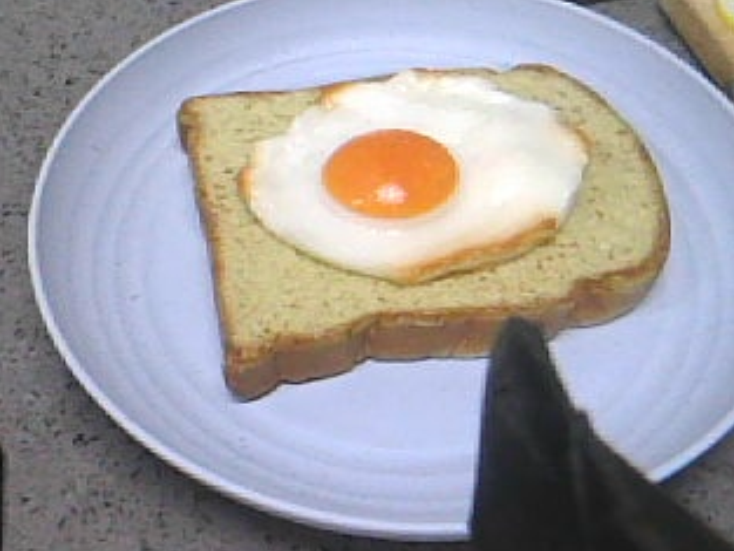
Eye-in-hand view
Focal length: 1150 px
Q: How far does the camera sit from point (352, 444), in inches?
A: 12.7 in
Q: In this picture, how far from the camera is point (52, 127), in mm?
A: 413 mm
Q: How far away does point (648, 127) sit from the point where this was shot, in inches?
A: 15.4 in
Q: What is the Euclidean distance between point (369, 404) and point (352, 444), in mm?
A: 14 mm
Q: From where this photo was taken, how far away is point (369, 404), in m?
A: 0.333 m
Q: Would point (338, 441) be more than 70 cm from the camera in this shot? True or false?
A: False
